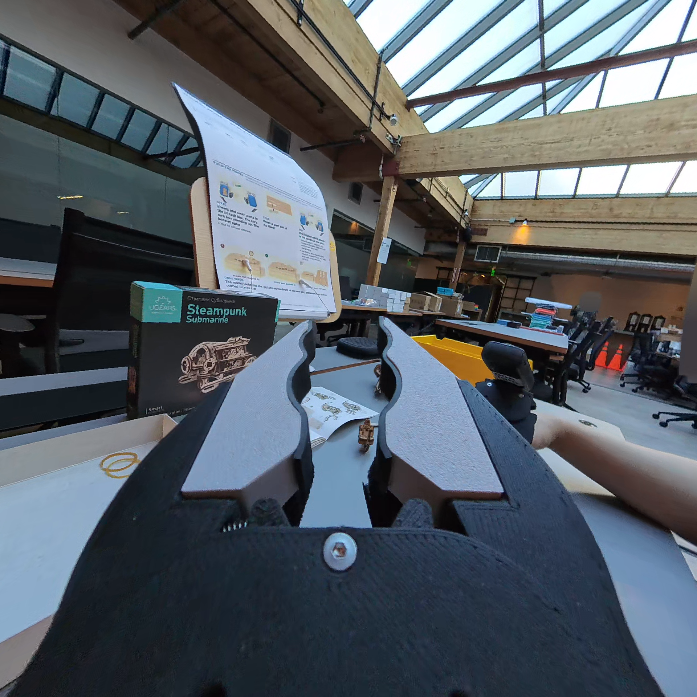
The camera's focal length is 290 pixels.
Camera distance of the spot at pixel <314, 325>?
13.6 cm
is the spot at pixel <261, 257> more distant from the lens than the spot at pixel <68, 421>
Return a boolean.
true
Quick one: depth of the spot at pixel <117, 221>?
332.5 cm
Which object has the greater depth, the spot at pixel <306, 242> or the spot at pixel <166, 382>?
the spot at pixel <306, 242>
